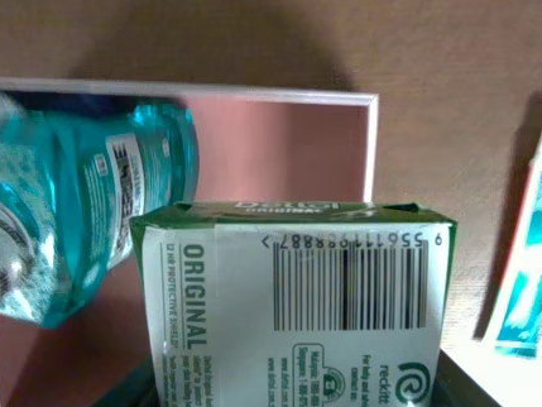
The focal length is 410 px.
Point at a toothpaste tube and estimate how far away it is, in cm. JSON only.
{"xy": [512, 331], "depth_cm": 24.9}
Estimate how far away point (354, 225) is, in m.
0.066
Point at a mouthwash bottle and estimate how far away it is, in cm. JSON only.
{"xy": [13, 248], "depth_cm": 11.6}
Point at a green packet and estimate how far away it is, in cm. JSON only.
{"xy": [296, 286], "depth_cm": 6.8}
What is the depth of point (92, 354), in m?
0.294
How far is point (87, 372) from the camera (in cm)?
27.8
